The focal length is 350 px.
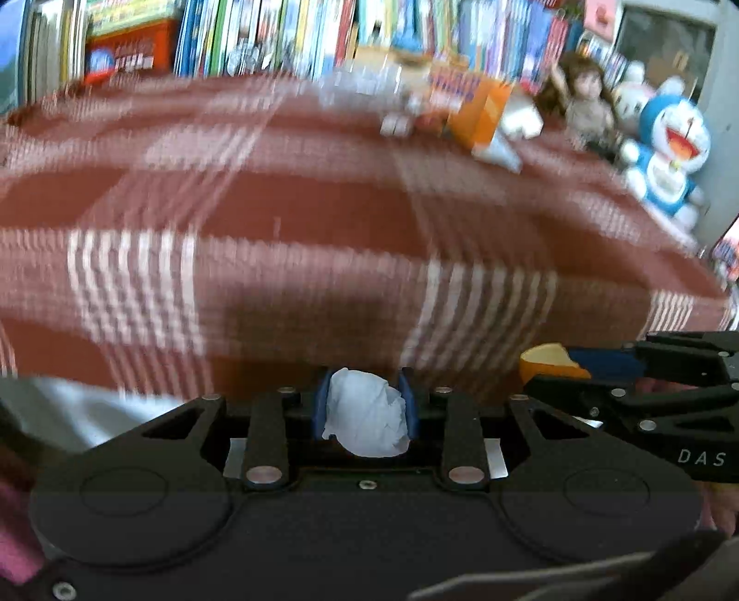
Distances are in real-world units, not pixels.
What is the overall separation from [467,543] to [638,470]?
4.1cm

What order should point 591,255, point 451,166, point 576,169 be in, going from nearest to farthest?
point 591,255 < point 451,166 < point 576,169

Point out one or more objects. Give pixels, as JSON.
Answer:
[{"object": "crumpled tissue", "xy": [365, 419]}]

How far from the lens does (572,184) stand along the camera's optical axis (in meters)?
0.355

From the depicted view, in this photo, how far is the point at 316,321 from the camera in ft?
0.600

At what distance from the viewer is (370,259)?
0.171 metres

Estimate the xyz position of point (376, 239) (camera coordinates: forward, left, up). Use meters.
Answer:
(0.182, -0.004, 0.028)

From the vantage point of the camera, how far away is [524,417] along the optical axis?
0.077 meters

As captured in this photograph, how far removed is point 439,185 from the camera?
0.817 feet

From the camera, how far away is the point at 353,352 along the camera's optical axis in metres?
0.199

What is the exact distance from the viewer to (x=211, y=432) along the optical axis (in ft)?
0.239

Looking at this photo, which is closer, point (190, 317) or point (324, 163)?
point (190, 317)

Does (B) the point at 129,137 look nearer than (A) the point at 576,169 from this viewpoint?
Yes

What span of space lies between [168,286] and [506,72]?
2.607 feet

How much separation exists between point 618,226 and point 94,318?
46.2cm

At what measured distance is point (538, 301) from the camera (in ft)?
0.624

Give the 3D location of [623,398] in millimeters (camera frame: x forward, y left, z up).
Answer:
(99, -96, -40)

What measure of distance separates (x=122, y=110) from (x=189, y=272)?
0.336 m
